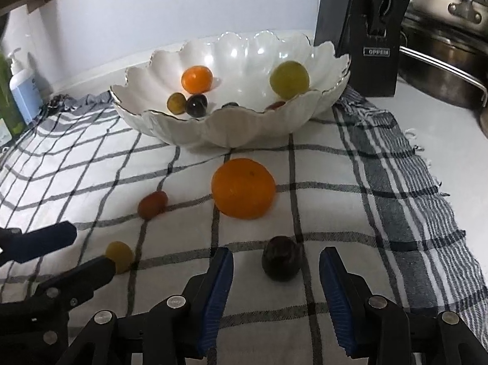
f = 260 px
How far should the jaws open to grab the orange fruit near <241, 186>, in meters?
around 0.047 m
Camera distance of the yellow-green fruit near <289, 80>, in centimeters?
around 28.3 cm
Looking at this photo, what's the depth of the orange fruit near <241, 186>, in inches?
around 6.8 in
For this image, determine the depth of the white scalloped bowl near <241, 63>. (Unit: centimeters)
around 36.9 cm
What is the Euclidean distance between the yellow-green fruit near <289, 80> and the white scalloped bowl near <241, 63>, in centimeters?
around 13.0 cm
